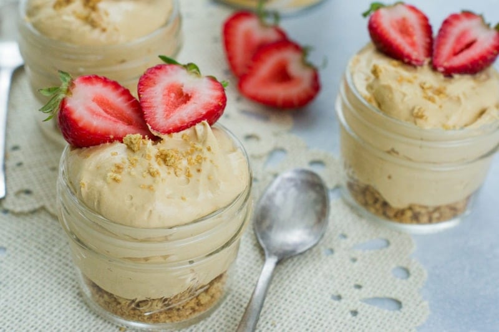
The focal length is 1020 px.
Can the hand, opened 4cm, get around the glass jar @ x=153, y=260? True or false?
False.

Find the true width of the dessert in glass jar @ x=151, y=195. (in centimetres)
~7.0cm.

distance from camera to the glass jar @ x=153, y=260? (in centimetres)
~36.2cm.

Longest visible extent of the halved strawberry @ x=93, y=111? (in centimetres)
~4.1cm.

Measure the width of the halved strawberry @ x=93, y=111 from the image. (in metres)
~0.026m.

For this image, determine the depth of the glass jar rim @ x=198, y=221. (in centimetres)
~35.7cm.

